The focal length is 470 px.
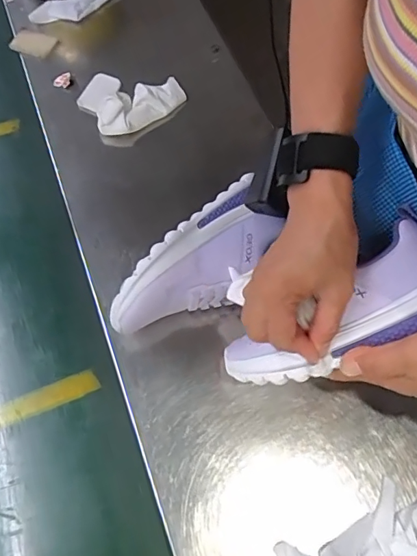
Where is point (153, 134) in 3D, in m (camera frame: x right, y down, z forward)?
(-0.070, -0.182, 0.576)

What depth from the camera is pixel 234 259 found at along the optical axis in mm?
438

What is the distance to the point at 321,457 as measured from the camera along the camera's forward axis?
1.484ft

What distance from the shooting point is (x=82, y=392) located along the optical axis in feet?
1.580

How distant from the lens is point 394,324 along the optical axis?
0.338 m

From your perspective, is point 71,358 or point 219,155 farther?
point 219,155

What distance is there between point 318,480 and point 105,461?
0.644ft

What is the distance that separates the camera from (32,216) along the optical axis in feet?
1.843

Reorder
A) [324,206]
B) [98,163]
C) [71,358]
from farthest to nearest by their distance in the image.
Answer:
[98,163], [71,358], [324,206]

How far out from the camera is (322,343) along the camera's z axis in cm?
35.3

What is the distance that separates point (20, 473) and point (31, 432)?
3.6 centimetres

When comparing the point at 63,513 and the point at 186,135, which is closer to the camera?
the point at 63,513

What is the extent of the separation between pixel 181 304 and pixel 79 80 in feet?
1.133

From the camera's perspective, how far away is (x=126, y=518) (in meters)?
0.453

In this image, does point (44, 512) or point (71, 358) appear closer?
point (44, 512)

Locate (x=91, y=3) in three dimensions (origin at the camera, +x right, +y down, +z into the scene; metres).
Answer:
(-0.167, -0.394, 0.630)

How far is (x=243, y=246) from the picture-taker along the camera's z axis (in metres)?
0.441

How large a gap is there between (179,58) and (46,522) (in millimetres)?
556

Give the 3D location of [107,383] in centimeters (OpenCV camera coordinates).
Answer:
(-10.3, 10.5, 48.7)

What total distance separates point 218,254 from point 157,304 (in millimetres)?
71

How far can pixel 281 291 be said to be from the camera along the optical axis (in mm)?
320

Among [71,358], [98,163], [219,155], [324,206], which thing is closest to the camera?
[324,206]

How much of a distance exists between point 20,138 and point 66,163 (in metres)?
0.124
